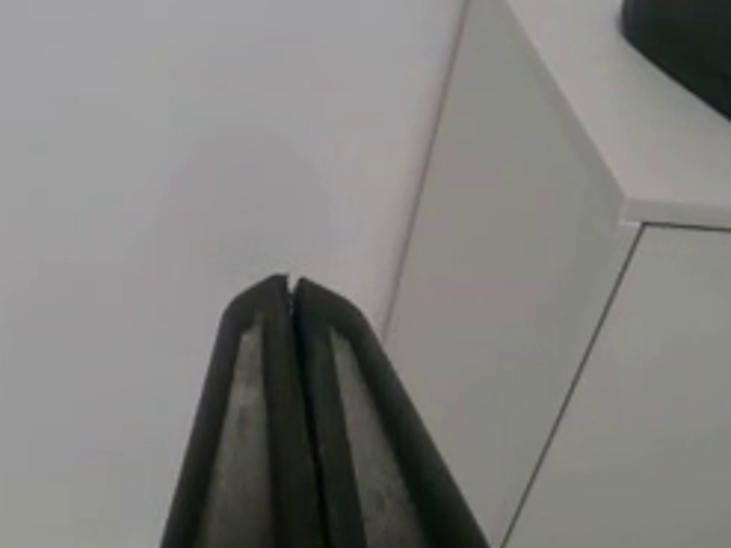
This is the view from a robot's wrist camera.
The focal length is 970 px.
Could you work out the distance between the spot at pixel (546,223) and the spot at pixel (566,448)? Give it in centimetres. Answer in a sentence. The straight-line distance between the spot at pixel (546,223) and the spot at pixel (566,448) is 8.9 centimetres.
Estimate depth: the spot at pixel (116,128). Give it in centimetres. Answer in a sentence. The camera is separated from the spot at pixel (116,128) by 55.9 centimetres.
Does the spot at pixel (54,39) appear closer to the camera than the spot at pixel (611,134) in this picture? Answer yes or no. no
Please report the distance between the lens and the spot at pixel (247,42). Give it in centimetres. Answer in a sentence. Relative to the camera, the spot at pixel (247,42) sits at a depth of 54.7 centimetres.
Who is nearer to the camera, the spot at pixel (546,223) or the spot at pixel (51,490)? Answer in a sentence. Between the spot at pixel (546,223) and the spot at pixel (51,490), the one closer to the camera is the spot at pixel (546,223).
Could you estimate how far the spot at pixel (566,448) is from the camera? Give it in centimetres. Answer in a sentence. From the viewpoint of this photo, the spot at pixel (566,448) is 38.6 centimetres away.
